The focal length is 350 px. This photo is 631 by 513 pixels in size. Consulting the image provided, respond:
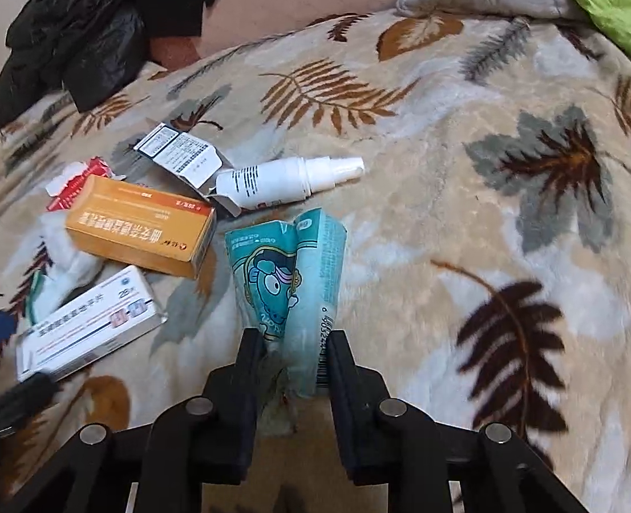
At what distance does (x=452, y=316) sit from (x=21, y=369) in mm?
264

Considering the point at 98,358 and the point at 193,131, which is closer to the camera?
the point at 98,358

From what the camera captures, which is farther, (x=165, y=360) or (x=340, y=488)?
(x=165, y=360)

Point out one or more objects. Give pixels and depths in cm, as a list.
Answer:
- white spray bottle [286,180]: 22.1 cm
- crumpled teal packet [291,266]: 13.2 cm
- leaf-patterned blanket [525,197]: 19.2 cm
- black jacket [80,26]: 38.0 cm

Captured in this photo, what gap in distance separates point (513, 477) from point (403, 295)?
0.416 feet

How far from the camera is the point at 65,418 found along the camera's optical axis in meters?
0.167

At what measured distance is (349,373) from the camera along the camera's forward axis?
0.097 metres

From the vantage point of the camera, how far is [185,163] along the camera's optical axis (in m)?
0.226

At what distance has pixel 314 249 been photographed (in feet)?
0.431

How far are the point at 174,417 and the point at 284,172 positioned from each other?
17.6 cm

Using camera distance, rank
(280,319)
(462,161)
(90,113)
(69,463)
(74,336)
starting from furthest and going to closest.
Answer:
(90,113) > (462,161) > (74,336) > (280,319) > (69,463)

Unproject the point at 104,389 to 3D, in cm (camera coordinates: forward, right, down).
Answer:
(17.8, -12.9, 8.4)

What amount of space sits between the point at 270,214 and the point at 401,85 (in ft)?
0.593

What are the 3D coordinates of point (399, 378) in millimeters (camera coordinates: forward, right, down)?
(153, 39, 57)

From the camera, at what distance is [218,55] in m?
0.460

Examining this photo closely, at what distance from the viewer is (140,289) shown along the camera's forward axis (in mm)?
199

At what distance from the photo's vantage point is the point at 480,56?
0.305 m

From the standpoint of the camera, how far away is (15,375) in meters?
0.192
